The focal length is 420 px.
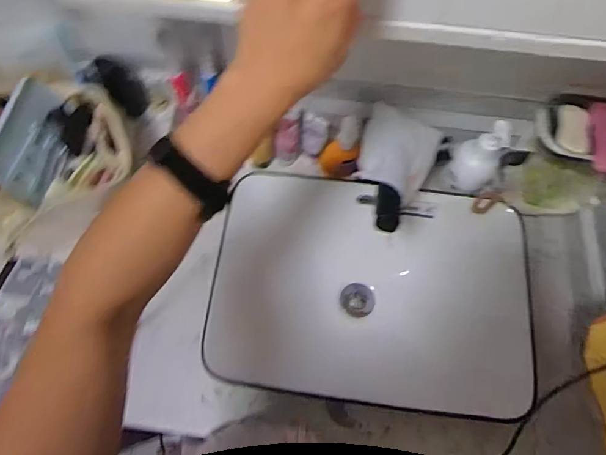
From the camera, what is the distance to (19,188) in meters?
0.517

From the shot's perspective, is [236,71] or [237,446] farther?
[237,446]

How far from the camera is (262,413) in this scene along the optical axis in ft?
1.864

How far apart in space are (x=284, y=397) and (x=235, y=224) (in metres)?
0.254

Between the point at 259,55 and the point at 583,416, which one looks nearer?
the point at 259,55

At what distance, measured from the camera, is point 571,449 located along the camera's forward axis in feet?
1.800

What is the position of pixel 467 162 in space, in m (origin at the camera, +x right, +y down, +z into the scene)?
(0.245, -0.097, 0.638)

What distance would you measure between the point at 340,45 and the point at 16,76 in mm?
505

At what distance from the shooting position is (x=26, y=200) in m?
0.536

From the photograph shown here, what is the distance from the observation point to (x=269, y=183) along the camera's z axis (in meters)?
0.649

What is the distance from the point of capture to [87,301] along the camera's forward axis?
269mm

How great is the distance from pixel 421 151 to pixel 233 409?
42.9 cm

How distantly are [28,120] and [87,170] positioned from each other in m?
0.096

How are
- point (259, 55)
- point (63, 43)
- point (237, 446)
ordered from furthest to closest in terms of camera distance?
point (63, 43) → point (237, 446) → point (259, 55)

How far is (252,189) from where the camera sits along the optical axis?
25.05 inches

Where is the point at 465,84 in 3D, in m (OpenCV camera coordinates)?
(0.220, -0.194, 0.580)

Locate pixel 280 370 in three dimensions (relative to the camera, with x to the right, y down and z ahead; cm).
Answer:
(-3.5, 21.2, 62.2)

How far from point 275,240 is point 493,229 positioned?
1.096ft

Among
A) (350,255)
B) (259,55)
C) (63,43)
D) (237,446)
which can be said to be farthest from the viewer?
(350,255)

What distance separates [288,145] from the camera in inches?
26.20

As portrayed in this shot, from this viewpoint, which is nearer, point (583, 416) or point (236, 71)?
point (236, 71)

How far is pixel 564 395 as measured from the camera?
0.569 metres

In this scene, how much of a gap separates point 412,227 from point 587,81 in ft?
1.010
